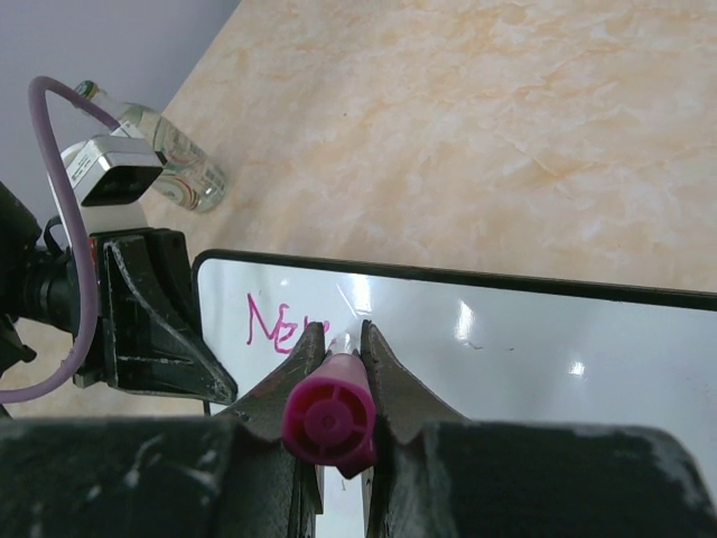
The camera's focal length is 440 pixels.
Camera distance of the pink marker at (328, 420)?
~7.2 centimeters
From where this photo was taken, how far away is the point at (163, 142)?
~43.4 centimeters
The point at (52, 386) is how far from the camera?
~22.5 centimeters
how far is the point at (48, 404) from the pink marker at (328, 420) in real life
~56.1 centimeters
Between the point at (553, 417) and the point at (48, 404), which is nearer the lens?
the point at (553, 417)
